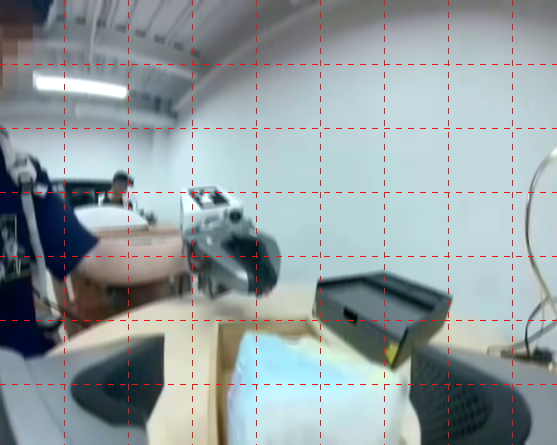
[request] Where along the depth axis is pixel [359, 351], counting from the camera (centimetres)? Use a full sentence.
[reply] From the viewpoint of this photo, pixel [359, 351] is 28.0 cm away.
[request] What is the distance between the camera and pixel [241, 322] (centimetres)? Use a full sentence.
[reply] Relative to the camera, pixel [241, 322] sits at a depth of 21.6 cm.
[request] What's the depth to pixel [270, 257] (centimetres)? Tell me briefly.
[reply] The camera's distance to pixel [270, 257] comes out to 25.3 cm.
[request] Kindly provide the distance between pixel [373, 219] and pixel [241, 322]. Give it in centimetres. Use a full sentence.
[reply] The vector from pixel [373, 219] to pixel [241, 322] has a length of 90.0 cm.
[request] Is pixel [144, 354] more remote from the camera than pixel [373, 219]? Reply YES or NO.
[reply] NO
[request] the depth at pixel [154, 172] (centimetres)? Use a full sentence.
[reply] In this image, the depth of pixel [154, 172] is roughly 351.8 cm.
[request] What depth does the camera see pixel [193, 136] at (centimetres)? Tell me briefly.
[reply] In camera coordinates, pixel [193, 136] has a depth of 248.2 cm.
